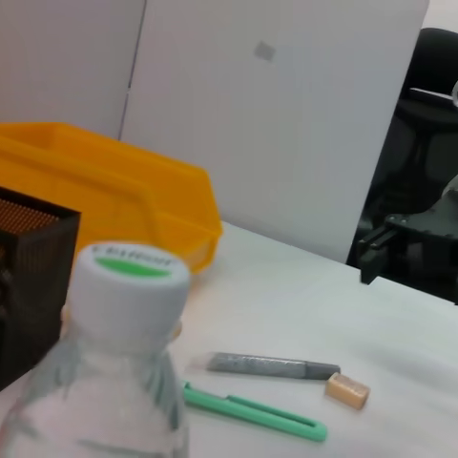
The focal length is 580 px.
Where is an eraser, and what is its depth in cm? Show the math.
Position in the image: (348, 389)
Opposite edges: (327, 381), (365, 400)
Apparent span = √((365 - 327)² + (400 - 381)²) = 42 px
Physical span ≈ 3.3 cm
Depth = focal length × physical span / apparent span = 580 × 3.3 / 42 = 45.6 cm
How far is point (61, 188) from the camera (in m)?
0.502
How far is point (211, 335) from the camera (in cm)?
51.9
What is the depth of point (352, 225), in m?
0.865
